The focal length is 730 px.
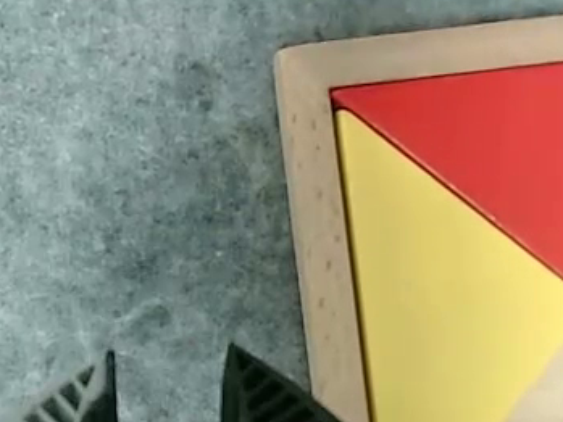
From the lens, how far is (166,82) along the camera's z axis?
0.539 feet

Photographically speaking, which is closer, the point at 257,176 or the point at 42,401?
the point at 42,401

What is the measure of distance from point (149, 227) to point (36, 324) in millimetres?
33

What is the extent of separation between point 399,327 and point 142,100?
75 millimetres

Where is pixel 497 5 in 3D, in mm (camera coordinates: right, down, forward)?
(48, -46, 177)

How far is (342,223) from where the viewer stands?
158 mm

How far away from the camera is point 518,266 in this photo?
0.163 metres

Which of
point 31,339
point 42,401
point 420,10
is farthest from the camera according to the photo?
point 420,10

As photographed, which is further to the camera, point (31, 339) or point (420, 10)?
point (420, 10)

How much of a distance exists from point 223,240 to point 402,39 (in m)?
0.058

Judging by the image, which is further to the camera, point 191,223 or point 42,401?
point 191,223

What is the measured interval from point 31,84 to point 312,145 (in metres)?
0.063

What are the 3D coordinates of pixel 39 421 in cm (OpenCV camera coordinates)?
(-3.6, 3.1, 10.3)

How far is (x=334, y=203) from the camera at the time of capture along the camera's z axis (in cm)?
15.8

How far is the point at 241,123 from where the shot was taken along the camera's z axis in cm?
16.6

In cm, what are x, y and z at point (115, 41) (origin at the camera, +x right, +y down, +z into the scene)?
(-3.7, -3.8, 16.3)

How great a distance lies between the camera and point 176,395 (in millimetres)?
158

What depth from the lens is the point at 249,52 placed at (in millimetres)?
168

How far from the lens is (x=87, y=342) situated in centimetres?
15.6

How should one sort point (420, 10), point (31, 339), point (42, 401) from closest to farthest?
point (42, 401), point (31, 339), point (420, 10)

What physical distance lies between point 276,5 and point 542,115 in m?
0.062

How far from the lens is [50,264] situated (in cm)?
15.6

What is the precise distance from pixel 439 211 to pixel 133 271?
0.222 ft
